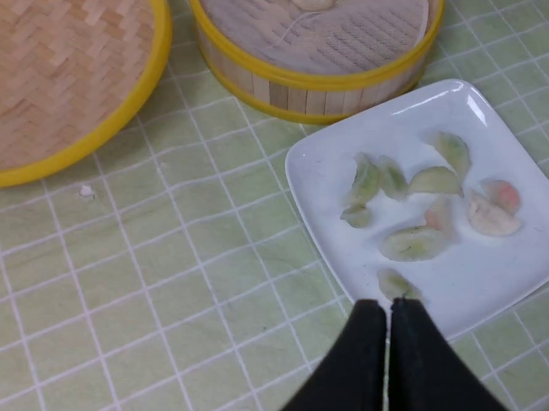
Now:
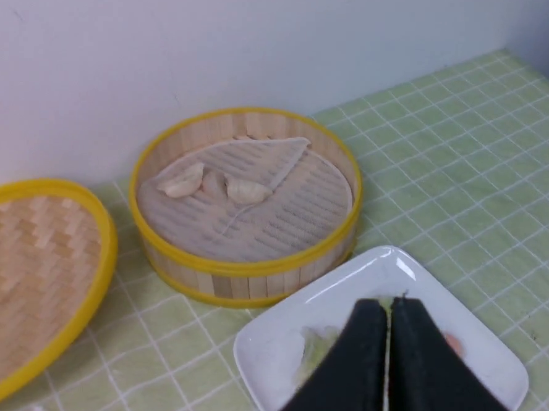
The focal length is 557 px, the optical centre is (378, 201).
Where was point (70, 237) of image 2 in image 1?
[122, 17]
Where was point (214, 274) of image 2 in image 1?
[272, 81]
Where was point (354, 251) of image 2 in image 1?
[421, 80]
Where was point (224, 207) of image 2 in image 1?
[286, 9]
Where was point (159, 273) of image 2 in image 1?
[213, 71]
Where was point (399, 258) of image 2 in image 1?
[469, 96]
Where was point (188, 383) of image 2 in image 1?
[236, 188]
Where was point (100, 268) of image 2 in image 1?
[153, 55]
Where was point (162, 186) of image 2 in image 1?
out of view
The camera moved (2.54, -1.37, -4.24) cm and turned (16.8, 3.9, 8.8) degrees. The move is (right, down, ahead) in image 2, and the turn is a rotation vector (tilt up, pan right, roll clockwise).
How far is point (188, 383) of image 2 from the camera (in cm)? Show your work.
Match in image 1: (236, 188)
Lens distortion: small
With the camera's turn undone = (236, 188) rotated by (-16.8, -3.9, -8.8) degrees = (200, 383)
Parallax in x = 200 - 188 = 12 px
Pixels from centre = 200 - 378 = -178 px
Depth = (focal length * move right - pixels from centre * move ahead) / parallax = (557 * 2.54 - (-178) * (-4.24)) / 12 = (1414.78 - 754.72) / 12 = 660.06 / 12 = 55.0 cm
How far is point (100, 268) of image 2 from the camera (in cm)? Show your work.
Match in image 1: (153, 55)
Lens distortion: small
With the camera's turn undone = (153, 55) rotated by (-16.8, -3.9, -8.8) degrees = (106, 258)
Parallax in y = 258 - 268 = -10 px
Pixels from centre = 258 - 201 = 57 px
Depth = (focal length * move down - pixels from centre * move ahead) / parallax = (557 * (-1.37) - 57 * (-4.24)) / (-10) = (-763.09 - (-241.68)) / (-10) = -521.41 / (-10) = 52.1 cm
